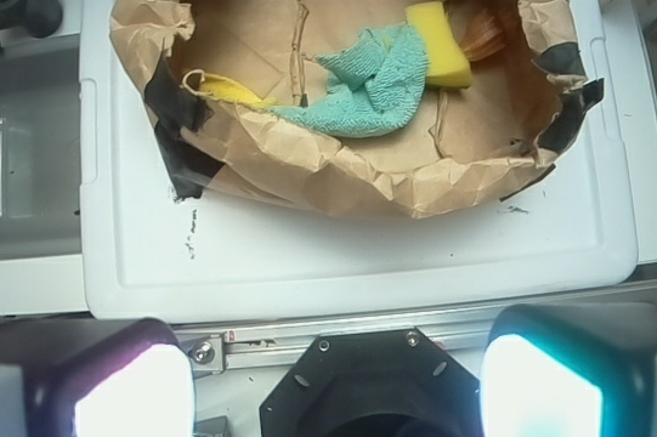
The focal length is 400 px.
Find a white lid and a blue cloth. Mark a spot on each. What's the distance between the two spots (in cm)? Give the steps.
White lid: pixel (354, 257), depth ≈ 28.9 cm
Blue cloth: pixel (372, 86), depth ≈ 27.9 cm
Gap in the image plane ≈ 12.1 cm
Depth gap = 28.9 - 27.9 = 1.0 cm
Straight-line distance = sqrt(gap in the image plane^2 + depth gap^2) = sqrt(12.1^2 + 1.0^2) = 12.1 cm
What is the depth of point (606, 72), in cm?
29.5
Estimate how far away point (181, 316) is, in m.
0.289
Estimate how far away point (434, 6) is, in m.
0.269
